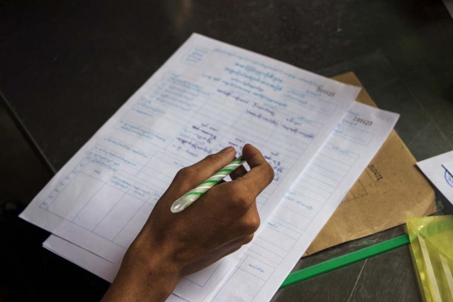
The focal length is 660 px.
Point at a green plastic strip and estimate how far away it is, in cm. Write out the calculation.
Position in the image: (345, 260)
Endpoints: (280, 285), (408, 238)
Apparent size = sqrt((408 - 280)**2 + (285 - 238)**2) = 136 px
Physical size ~ 15.0 cm
Distance from the camera = focal length * physical size / apparent size = 660 * 15.0 / 136 = 72.8 cm
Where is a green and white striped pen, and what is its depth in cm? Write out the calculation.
Position in the image: (206, 186)
Endpoints: (171, 210), (242, 158)
Apparent size = sqrt((242 - 171)**2 + (210 - 158)**2) = 88 px
Physical size ~ 8.9 cm
Distance from the camera = focal length * physical size / apparent size = 660 * 8.9 / 88 = 66.8 cm
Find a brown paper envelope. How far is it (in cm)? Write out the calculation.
Position in the image: (377, 191)
Endpoints: (358, 238), (400, 138)
Apparent size = sqrt((400 - 358)**2 + (238 - 138)**2) = 108 px
Physical size ~ 12.3 cm
Distance from the camera = focal length * physical size / apparent size = 660 * 12.3 / 108 = 75.2 cm
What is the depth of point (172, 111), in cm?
86.1
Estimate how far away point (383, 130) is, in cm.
80.8
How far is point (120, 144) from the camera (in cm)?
83.4
